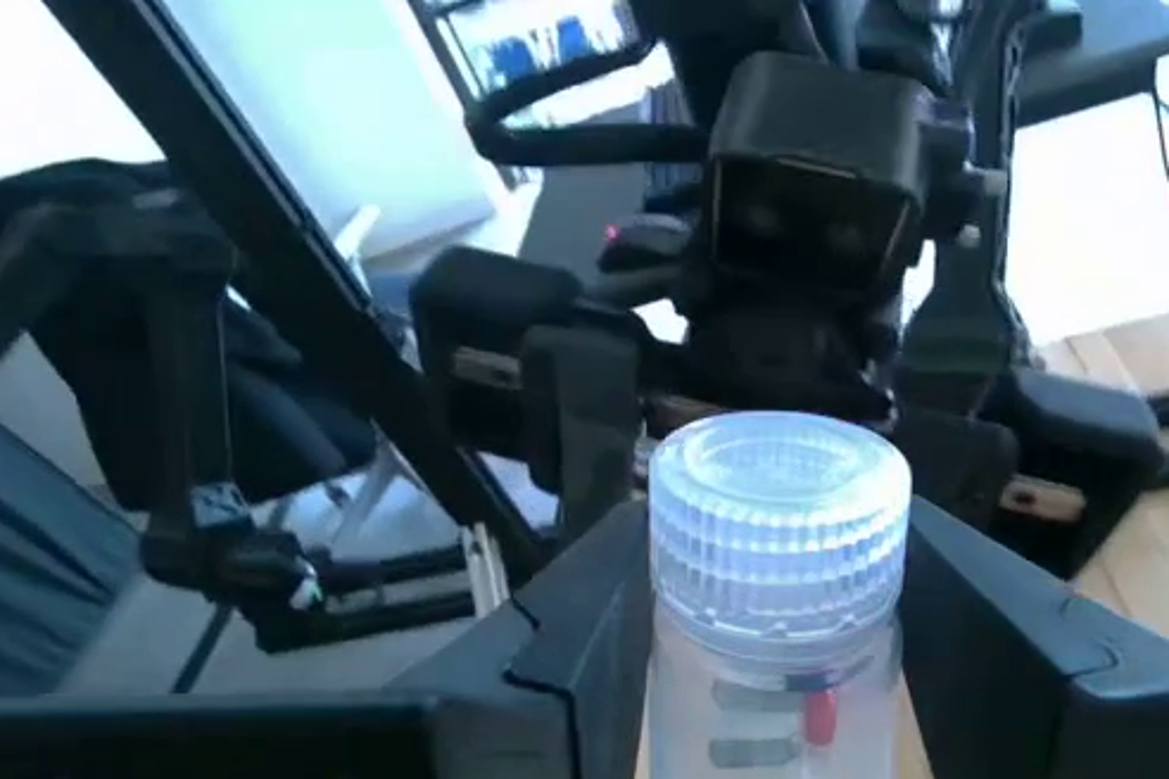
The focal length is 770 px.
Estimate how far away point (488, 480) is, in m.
0.550
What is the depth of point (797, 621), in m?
0.083
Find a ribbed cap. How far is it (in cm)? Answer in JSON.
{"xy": [780, 537], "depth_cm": 7.9}
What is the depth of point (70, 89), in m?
2.159
